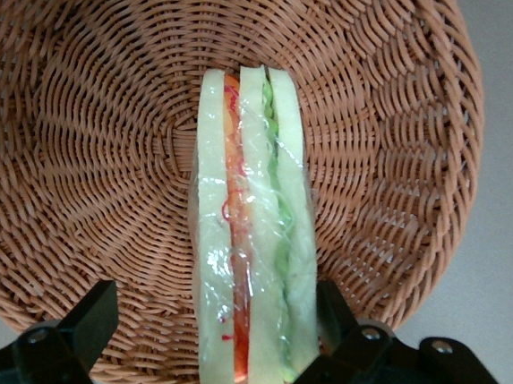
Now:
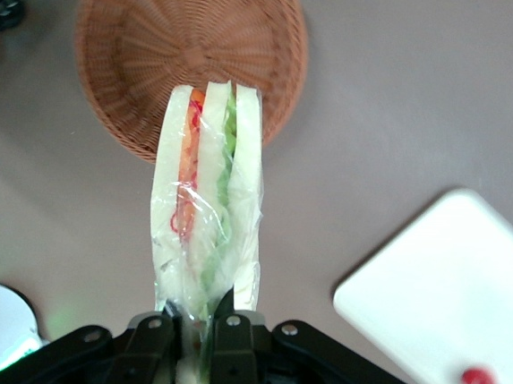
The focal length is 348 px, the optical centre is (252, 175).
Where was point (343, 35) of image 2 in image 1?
[496, 193]
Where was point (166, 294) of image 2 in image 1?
moved
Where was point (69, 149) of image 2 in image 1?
out of view
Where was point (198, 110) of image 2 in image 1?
moved
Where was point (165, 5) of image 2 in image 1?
[166, 28]
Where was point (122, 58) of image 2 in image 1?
[40, 105]
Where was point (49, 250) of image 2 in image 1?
out of view
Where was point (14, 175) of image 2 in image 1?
out of view
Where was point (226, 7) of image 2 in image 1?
[297, 75]
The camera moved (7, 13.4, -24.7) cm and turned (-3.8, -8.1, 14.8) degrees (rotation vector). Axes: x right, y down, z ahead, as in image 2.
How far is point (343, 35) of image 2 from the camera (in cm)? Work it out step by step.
Match in image 1: (496, 193)
Lens distortion: small
With the camera's turn undone = (496, 193) rotated by (3.8, 8.1, -14.8) degrees = (572, 93)
Disparity in x = 572 - 343 = 229 px
Pixels from centre = 572 - 252 = 320 px
Depth = (focal length × move right - pixels from centre × move ahead) / disparity = (348 × 7 - 320 × (-24.7)) / 229 = (2436 - (-7904)) / 229 = 10340 / 229 = 45.2 cm
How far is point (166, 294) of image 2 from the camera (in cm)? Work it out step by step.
Match in image 1: it moved, so can't triangulate
Depth ≈ 12.3 cm
